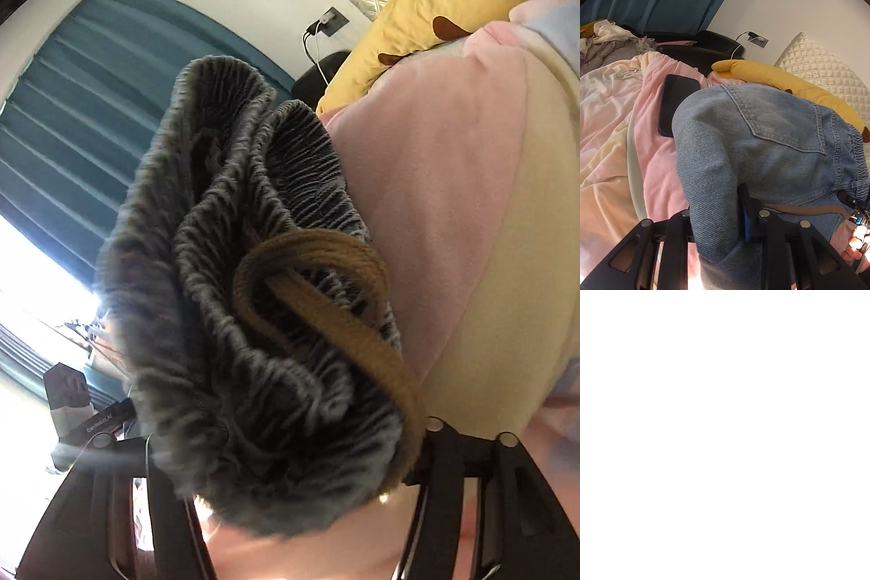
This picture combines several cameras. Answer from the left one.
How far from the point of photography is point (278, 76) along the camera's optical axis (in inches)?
42.64

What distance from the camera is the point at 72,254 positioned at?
120.9cm

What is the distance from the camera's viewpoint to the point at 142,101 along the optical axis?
0.958m

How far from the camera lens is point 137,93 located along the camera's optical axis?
0.925 m

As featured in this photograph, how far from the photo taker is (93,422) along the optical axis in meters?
0.181

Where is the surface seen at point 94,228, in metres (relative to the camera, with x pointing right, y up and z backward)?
(-1.113, 0.357, -1.215)

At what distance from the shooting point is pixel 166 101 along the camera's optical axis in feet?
3.299

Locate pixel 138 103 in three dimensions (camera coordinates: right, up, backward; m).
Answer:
(-0.767, 0.937, -0.956)

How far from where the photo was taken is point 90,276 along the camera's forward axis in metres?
1.297

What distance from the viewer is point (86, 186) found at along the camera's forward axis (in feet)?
3.587

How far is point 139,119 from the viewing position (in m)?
1.007
